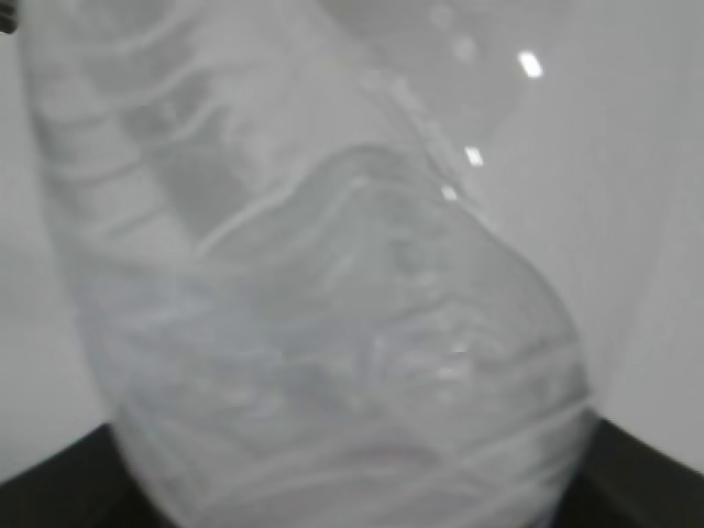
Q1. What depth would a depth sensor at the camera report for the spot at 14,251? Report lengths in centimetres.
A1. 29.9

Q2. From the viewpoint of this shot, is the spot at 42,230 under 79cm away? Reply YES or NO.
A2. YES

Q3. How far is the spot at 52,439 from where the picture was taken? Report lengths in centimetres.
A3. 26.4

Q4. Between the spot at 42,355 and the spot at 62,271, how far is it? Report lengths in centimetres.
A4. 5.2

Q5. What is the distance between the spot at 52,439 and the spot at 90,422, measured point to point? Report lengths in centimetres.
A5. 2.2

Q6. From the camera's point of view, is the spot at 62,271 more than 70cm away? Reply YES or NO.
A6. NO

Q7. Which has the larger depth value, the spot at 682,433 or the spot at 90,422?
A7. spot at 682,433

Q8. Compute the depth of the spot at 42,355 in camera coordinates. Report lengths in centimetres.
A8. 28.1

